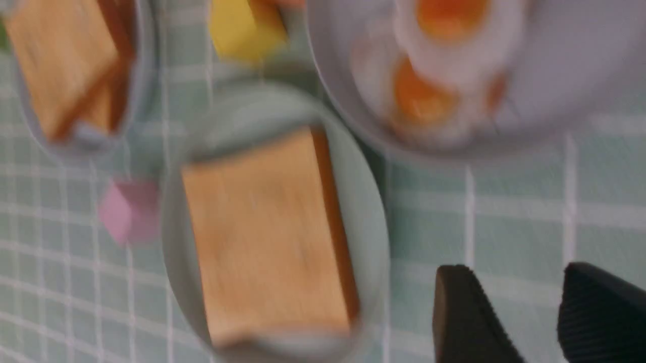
Which of these is closer to the viewer: the spot at pixel x=518, y=252 or the spot at pixel x=23, y=318?
=> The spot at pixel x=518, y=252.
Estimate depth: the spot at pixel x=313, y=228. Round it.
=> 28 cm.
Which is closer to the camera if you compare the spot at pixel x=381, y=152 and the spot at pixel x=77, y=188?
=> The spot at pixel x=381, y=152.
How far does the camera sit from the spot at pixel x=161, y=182? Round it.
=> 38 cm.
Estimate the camera's range to the spot at pixel x=112, y=277. Round it.
=> 42 cm.
what's the real distance the spot at pixel x=518, y=252 to the spot at pixel x=313, y=228
Round it.
=> 11 cm.
